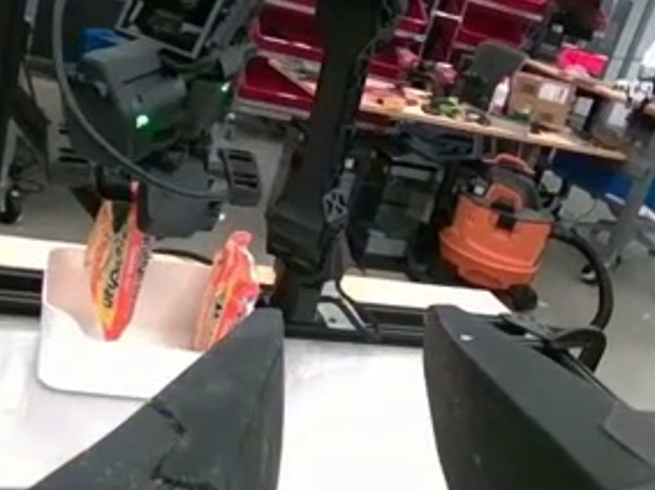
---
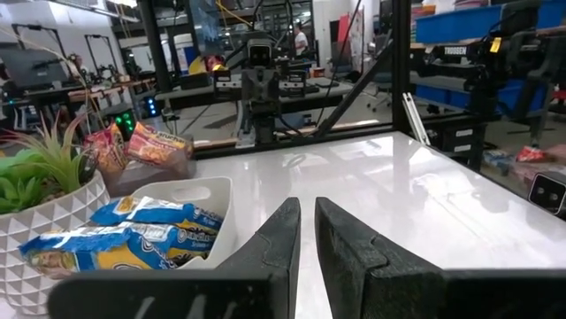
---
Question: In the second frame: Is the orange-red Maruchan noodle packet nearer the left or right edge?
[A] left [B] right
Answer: [A] left

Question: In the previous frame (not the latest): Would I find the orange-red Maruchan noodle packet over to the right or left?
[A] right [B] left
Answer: [B] left

